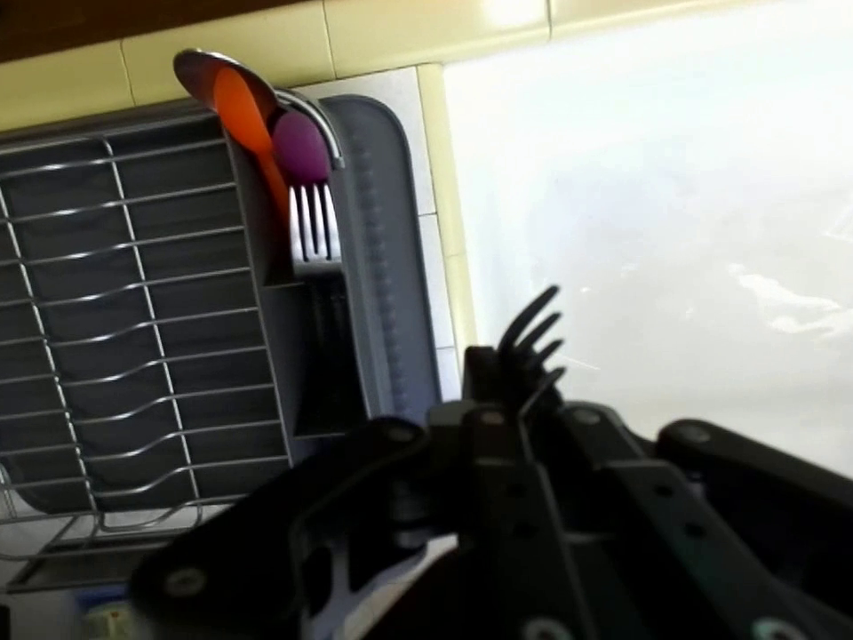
How wide does the hand have to open to take the fork seen at (x=315, y=243)? Give it in inches.
1.0
The orange spoon seen at (x=236, y=108) or the dish rack seen at (x=91, y=316): which one is farther away from the camera?
dish rack
Length of the fork seen at (x=315, y=243) (longest side)? Give it in inches.
1.9
How far is the orange spoon seen at (x=236, y=108) from the fork seen at (x=315, y=243)? Give it in inches.
3.1
Calculate the distance from the purple spoon seen at (x=299, y=145) to the dish rack seen at (x=91, y=316). Give it in inches.
10.4
